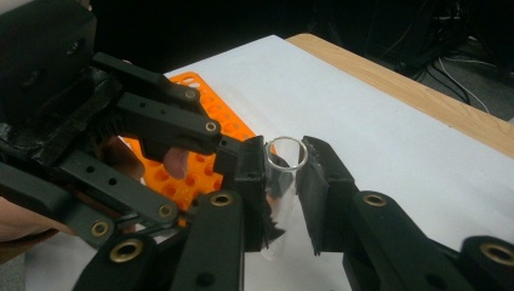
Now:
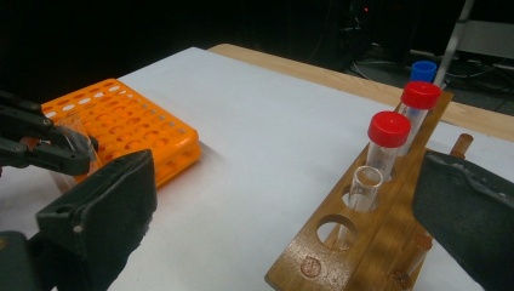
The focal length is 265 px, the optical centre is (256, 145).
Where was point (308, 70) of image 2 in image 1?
[404, 86]
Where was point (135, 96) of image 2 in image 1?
[213, 100]
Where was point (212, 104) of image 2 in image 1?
[291, 117]
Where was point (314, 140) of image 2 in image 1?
[411, 193]
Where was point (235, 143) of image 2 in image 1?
hidden
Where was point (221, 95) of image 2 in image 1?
[301, 105]
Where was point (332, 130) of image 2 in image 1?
[436, 184]
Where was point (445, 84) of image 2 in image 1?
out of view
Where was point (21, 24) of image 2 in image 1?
out of view
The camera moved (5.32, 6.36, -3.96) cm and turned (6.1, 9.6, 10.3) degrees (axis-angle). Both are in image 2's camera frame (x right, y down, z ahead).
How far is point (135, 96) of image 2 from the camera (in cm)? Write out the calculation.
Same point in image 1: (213, 100)
Lens distortion: small
Without the rotation = (213, 100) rotated by (-6.1, -9.6, -10.3) degrees = (161, 140)
Disparity in y = 140 − 96 = 44 px
Pixels from centre = 140 − 145 = -5 px
Depth = (focal length × move down − pixels from centre × move ahead) ÷ disparity = (265 × 6.36 − (-5) × (-3.96)) ÷ 44 = (1685.4 − 19.8) ÷ 44 = 1665.6 ÷ 44 = 37.9 cm
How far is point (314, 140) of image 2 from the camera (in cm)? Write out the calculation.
Same point in image 1: (411, 193)
Lens distortion: small
Without the rotation = (411, 193) rotated by (-6.1, -9.6, -10.3) degrees = (367, 194)
Disparity in y = 194 − 140 = 54 px
Pixels from centre = 194 − 145 = 49 px
Depth = (focal length × move down − pixels from centre × move ahead) ÷ disparity = (265 × 6.36 − 49 × (-3.96)) ÷ 54 = (1685.4 − (-194.04)) ÷ 54 = 1879.44 ÷ 54 = 34.8 cm
